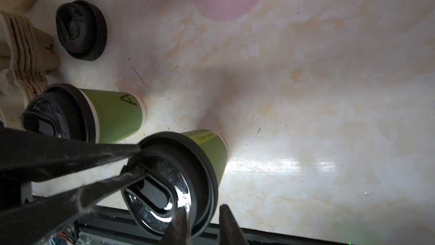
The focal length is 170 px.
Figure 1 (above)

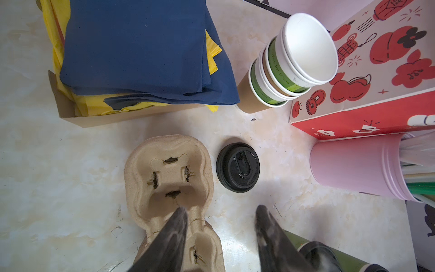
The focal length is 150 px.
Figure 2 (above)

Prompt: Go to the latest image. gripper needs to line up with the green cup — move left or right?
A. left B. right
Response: B. right

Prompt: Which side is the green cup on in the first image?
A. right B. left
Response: B. left

